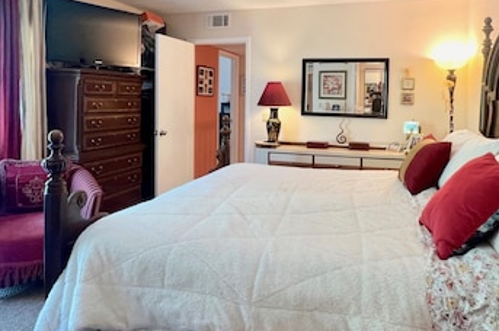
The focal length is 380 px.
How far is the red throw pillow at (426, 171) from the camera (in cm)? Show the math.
Edges: (439, 141), (413, 195)
Actual size ≈ 35.5 cm
Size in pixels = √((439 − 413)² + (195 − 141)²) = 60 px
Distance = focal length × actual size / size in pixels = 380 × 35.5 / 60 = 224.8 cm
